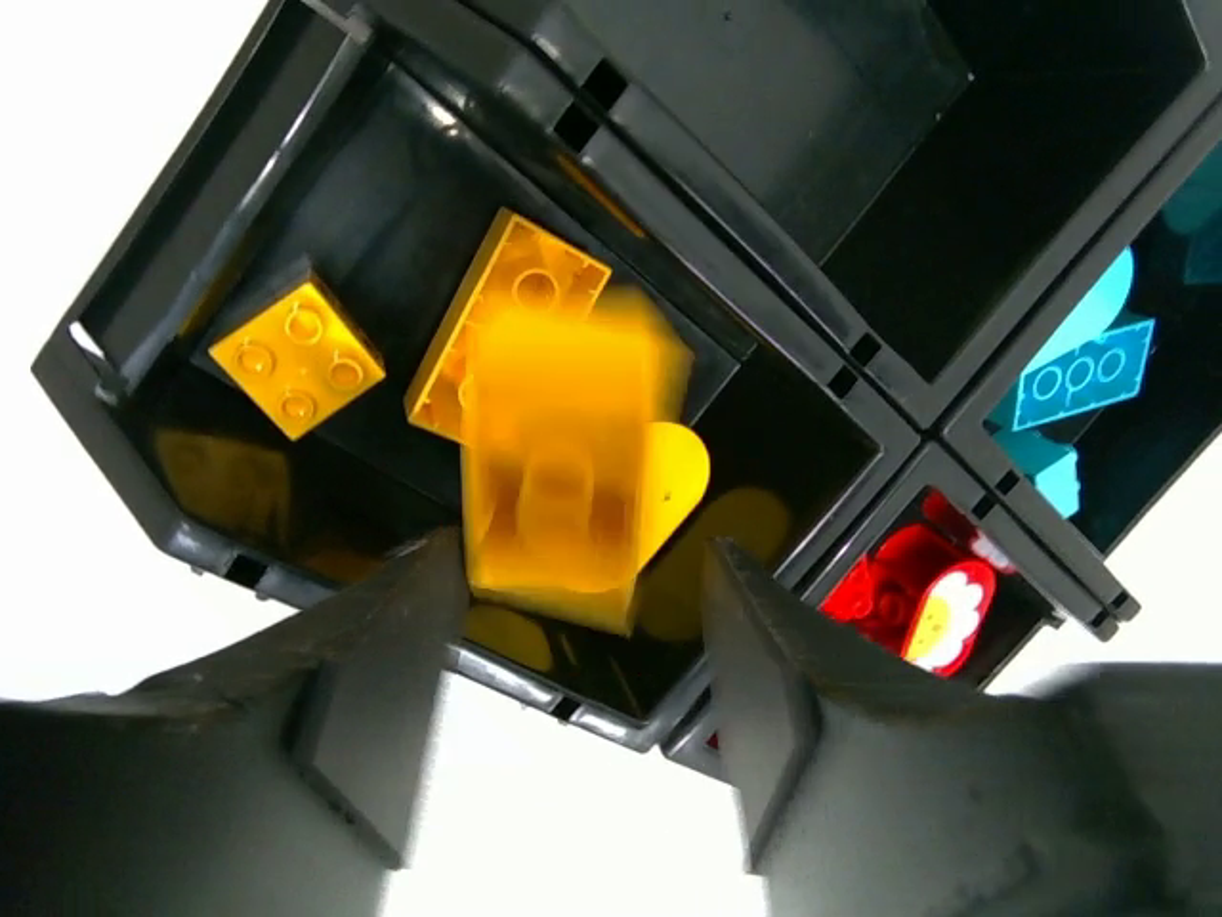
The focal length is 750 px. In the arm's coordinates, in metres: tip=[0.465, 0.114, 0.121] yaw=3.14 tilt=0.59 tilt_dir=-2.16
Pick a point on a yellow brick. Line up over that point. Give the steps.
Yellow brick: pixel (298, 358)
Where the gripper would land: (579, 547)
Gap right in the image: about -0.051 m
Gap up in the image: about 0.023 m
Image right, in the arm's axes = (cos(yaw), sin(yaw)) = (cos(3.14), sin(3.14)) = (-1.000, 0.002)
Image up, in the arm's axes = (-sin(yaw), cos(yaw)) = (-0.002, -1.000)
Move = gap right * image right + gap up * image up = -0.051 * (-1.000, 0.002) + 0.023 * (-0.002, -1.000) = (0.051, -0.023) m
Target = tip + move = (0.465, 0.114) + (0.051, -0.023) = (0.516, 0.091) m
Length of the move = sqrt(0.051^2 + (-0.023)^2) = 0.056 m
Lined up before moving (within 0.02 m)? 0.056 >= 0.02, so no
